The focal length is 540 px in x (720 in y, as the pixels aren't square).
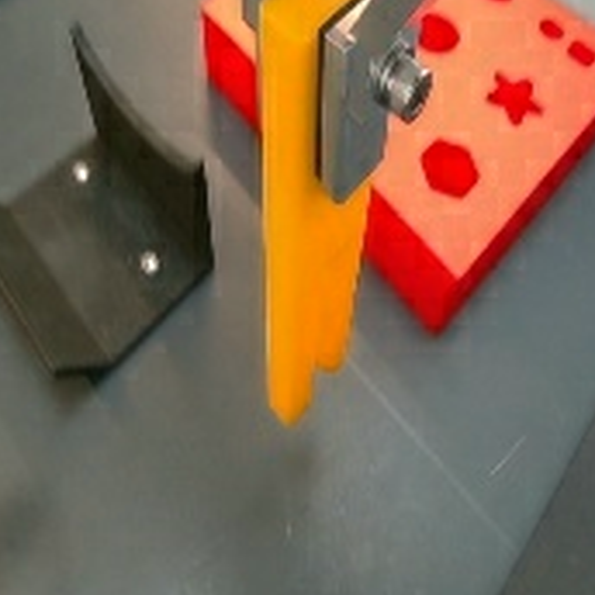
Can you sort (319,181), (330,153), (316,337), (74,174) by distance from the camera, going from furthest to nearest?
(74,174), (316,337), (319,181), (330,153)

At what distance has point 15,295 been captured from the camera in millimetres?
289

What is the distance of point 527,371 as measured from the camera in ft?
1.07

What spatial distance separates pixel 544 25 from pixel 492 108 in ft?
0.30

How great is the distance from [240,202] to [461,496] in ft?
0.63

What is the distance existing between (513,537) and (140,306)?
0.745 ft

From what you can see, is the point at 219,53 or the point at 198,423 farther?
the point at 219,53

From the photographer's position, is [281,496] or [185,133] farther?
[185,133]

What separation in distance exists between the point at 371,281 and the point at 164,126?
174 mm

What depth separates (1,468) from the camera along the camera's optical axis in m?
0.29

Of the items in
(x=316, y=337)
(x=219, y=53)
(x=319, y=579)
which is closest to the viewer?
(x=316, y=337)

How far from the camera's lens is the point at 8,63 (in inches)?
16.00

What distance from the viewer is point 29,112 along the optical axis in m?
0.39

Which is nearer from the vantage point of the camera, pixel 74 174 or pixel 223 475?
pixel 223 475

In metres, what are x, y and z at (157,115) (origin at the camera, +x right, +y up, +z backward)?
(-0.104, 0.101, -0.393)

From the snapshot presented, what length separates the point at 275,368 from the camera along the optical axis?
21.4cm

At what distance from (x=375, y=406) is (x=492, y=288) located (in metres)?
0.10

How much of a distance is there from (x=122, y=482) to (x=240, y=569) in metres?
0.07

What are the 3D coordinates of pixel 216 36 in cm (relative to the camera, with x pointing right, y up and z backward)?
(-5.7, 13.8, -37.1)

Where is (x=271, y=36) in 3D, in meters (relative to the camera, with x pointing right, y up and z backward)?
(-0.006, 0.046, -0.123)

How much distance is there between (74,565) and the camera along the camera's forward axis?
0.27m

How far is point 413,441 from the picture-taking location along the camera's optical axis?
30.5 cm

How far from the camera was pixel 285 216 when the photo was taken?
0.535ft
